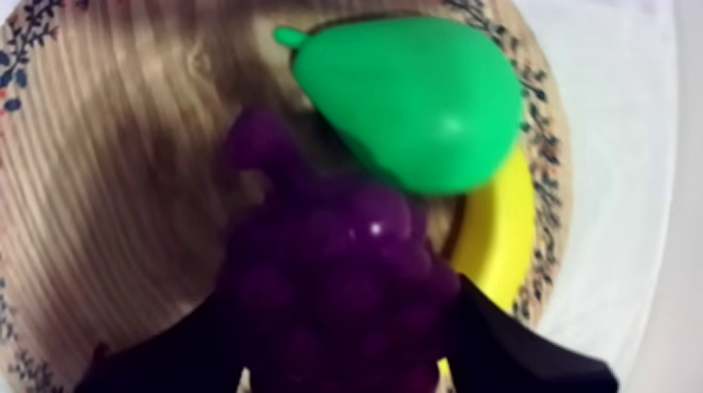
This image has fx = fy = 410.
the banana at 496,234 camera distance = 150 mm
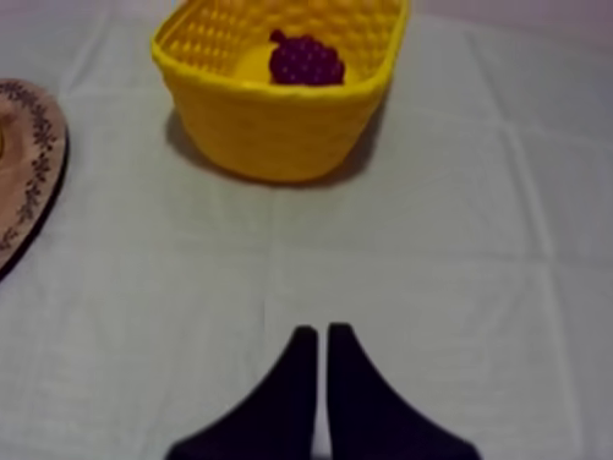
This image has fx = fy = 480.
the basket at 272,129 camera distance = 316 mm
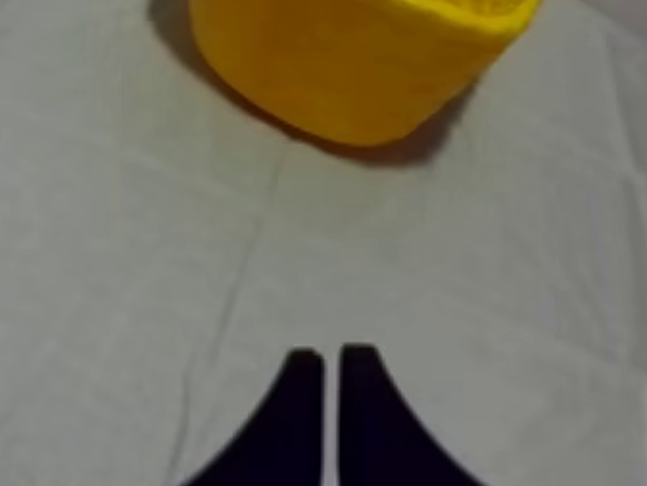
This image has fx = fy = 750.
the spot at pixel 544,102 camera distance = 466 mm
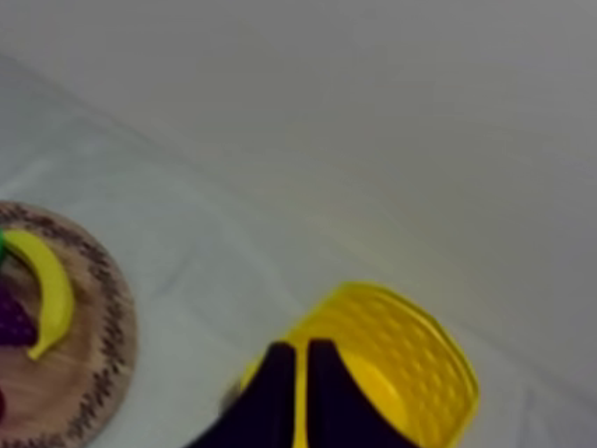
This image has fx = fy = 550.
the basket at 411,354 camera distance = 545 mm
